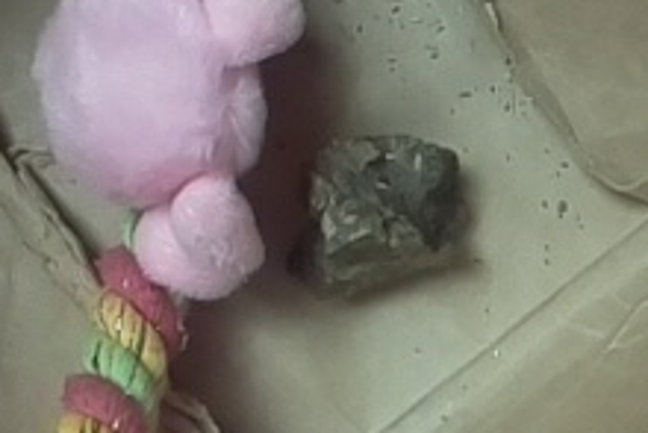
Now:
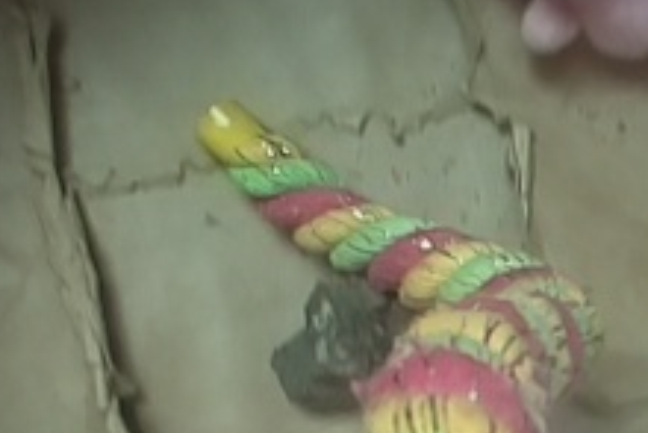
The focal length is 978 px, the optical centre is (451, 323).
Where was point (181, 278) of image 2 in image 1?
hidden
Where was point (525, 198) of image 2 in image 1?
[489, 4]
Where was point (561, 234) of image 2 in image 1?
[539, 28]
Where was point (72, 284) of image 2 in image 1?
[56, 257]
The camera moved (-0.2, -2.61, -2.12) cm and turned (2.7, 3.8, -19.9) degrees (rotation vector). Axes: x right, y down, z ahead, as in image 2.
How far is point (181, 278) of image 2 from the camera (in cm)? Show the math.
Same point in image 1: hidden, so can't triangulate
Depth by eye ≈ 23.5 cm
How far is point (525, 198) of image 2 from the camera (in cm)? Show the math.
Same point in image 1: (489, 4)
Lens distortion: small
Without the rotation = (489, 4) rotated by (-2.7, -3.8, 19.9) degrees = (522, 75)
Shift in y = 75 - 198 = -123 px
Pixels from centre = 75 - 323 = -248 px
Depth = (focal length * move down - pixels from centre * move ahead) / shift = (978 * (-2.61) - (-248) * (-2.12)) / (-123) = (-2552.58 - 525.76) / (-123) = -3078.34 / (-123) = 25.0 cm
